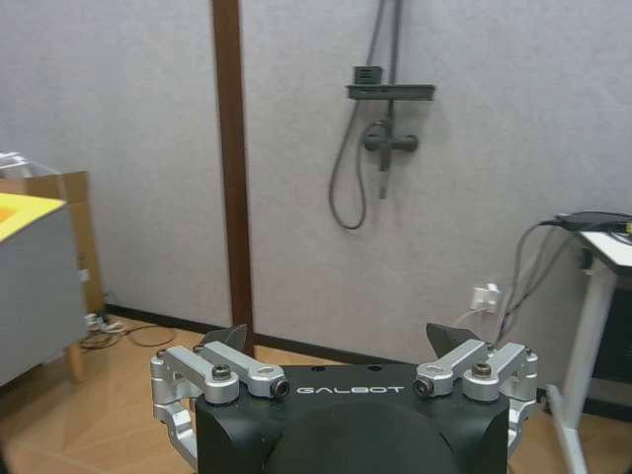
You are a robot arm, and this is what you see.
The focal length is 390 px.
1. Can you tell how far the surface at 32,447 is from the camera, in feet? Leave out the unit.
4.1
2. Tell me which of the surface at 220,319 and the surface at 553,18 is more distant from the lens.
surface at 220,319
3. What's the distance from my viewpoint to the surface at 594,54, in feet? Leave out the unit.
3.7
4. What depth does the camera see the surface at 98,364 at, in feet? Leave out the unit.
5.5
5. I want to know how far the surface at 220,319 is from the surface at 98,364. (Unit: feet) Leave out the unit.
1.8
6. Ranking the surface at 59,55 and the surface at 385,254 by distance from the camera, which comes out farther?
surface at 59,55
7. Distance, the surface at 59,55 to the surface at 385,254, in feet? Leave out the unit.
5.6
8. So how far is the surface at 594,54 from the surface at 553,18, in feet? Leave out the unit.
0.5
